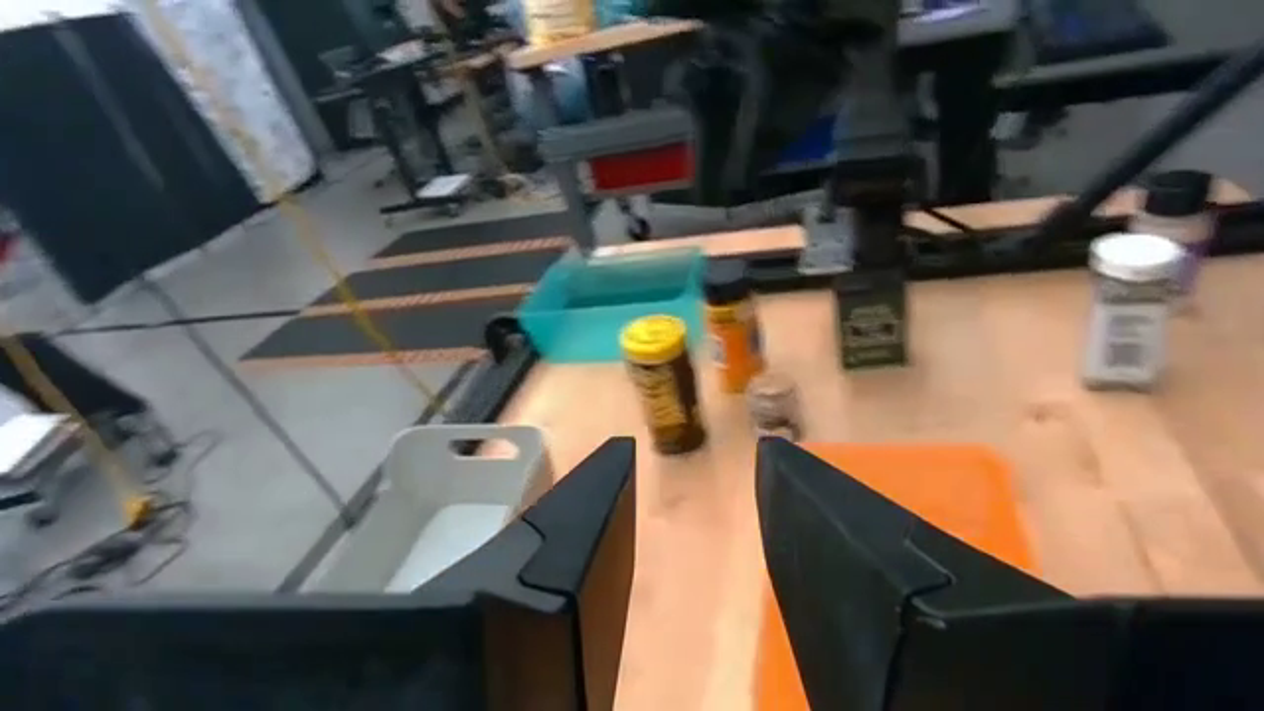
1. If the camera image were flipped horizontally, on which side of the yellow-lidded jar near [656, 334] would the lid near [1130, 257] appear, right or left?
left
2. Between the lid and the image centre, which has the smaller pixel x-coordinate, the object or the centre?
the centre
